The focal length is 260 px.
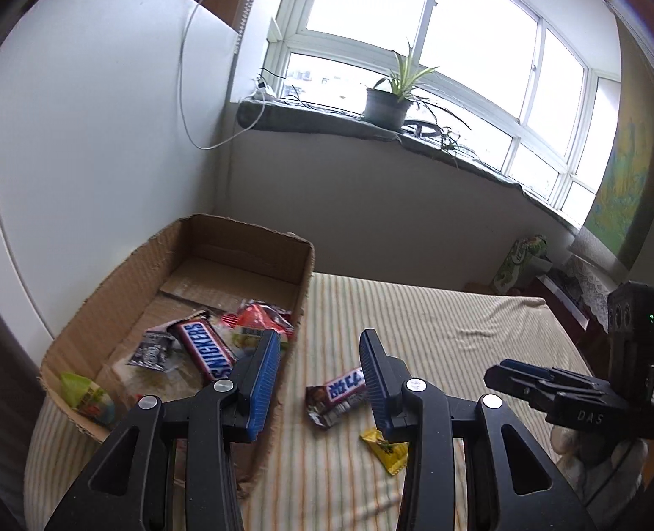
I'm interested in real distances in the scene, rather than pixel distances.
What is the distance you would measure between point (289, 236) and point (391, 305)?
15.8 centimetres

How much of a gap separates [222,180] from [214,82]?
29.6 cm

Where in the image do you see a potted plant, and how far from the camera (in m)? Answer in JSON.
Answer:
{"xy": [386, 102], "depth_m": 0.632}

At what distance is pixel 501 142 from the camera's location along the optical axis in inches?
52.07

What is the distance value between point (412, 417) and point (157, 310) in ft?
0.850

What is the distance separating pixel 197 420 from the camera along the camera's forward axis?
0.059 metres

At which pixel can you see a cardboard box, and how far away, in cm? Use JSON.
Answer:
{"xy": [126, 280], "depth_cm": 19.2}

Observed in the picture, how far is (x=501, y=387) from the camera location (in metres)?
0.146

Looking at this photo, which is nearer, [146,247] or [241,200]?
[146,247]

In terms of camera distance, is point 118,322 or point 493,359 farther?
point 493,359

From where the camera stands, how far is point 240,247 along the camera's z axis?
305 mm

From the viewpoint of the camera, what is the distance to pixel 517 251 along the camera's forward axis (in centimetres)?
84.2

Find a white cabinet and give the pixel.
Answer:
(92, 157)

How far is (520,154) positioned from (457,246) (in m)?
1.247

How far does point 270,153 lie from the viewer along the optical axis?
2.102ft

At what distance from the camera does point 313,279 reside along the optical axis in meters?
0.339

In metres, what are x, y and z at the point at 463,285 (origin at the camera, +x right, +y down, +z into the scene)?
(0.556, 0.080, 0.959)

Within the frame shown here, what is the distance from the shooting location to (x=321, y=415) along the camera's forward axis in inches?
7.32

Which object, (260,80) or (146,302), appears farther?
(260,80)

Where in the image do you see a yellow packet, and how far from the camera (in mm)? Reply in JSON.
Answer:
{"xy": [386, 449], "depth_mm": 170}

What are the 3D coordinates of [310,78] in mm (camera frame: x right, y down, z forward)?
(-77, -982, 1113)
